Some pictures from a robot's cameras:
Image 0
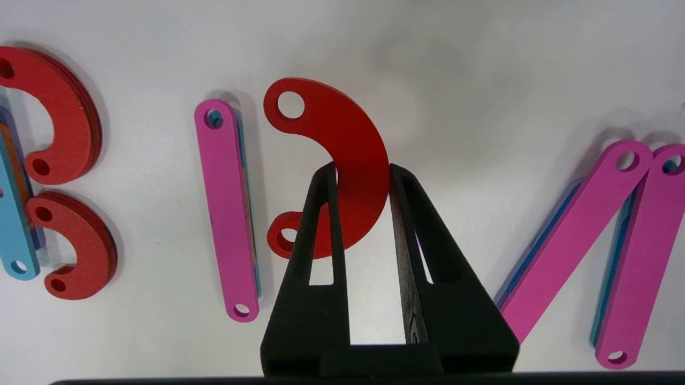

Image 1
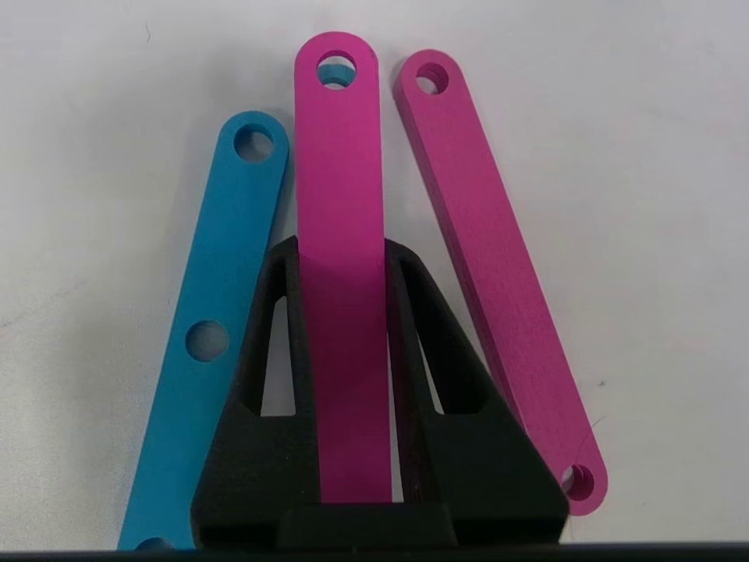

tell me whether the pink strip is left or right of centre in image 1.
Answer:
right
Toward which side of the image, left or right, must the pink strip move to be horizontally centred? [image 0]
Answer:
right
